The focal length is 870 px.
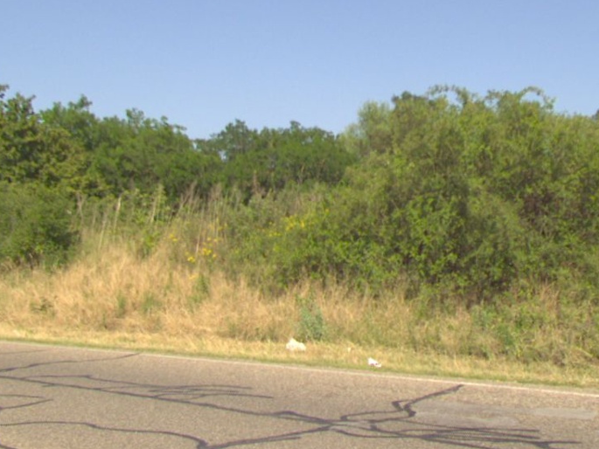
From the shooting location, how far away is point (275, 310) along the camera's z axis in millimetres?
14861

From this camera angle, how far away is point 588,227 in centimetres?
1282

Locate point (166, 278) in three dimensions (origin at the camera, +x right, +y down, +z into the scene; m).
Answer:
(-2.64, 1.06, 17.56)

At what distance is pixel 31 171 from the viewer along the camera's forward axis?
1867 inches

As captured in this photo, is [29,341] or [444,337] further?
[29,341]

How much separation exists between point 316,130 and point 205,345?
4255 cm

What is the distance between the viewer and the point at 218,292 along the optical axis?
16.4 m

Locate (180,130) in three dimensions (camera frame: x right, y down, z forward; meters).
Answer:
(-8.03, -6.21, 59.54)

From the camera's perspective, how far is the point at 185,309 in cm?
1594

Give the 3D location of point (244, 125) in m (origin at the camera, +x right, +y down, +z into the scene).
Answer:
(-3.79, -6.67, 60.79)

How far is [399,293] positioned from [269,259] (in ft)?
7.43

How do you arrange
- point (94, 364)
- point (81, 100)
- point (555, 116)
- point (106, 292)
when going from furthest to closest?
point (81, 100) → point (106, 292) → point (555, 116) → point (94, 364)

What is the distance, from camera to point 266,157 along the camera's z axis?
5101 cm

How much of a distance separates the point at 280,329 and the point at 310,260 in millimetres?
2021

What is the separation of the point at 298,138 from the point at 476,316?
128 ft

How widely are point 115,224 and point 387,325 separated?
921cm

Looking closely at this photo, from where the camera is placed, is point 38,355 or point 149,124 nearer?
point 38,355

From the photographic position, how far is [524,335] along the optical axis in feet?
38.9

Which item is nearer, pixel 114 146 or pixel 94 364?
pixel 94 364

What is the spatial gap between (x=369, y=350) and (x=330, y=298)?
7.84ft

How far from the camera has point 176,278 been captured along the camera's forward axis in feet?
57.1

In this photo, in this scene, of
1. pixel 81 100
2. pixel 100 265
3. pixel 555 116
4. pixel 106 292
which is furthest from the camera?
pixel 81 100

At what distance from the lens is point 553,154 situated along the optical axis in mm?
13128
